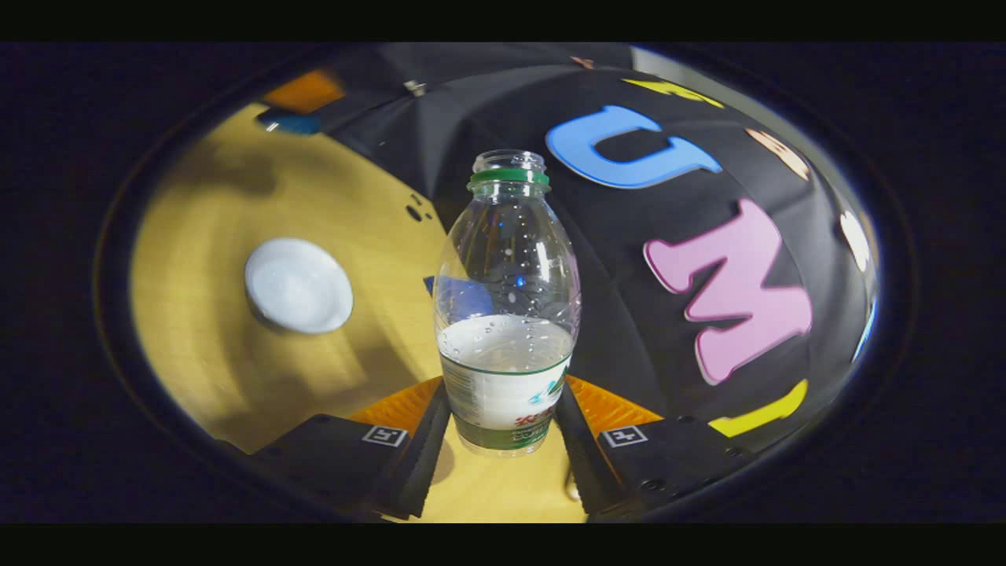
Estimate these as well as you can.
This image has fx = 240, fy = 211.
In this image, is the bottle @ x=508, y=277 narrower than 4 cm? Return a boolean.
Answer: False
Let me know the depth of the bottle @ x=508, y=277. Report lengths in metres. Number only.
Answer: 0.085
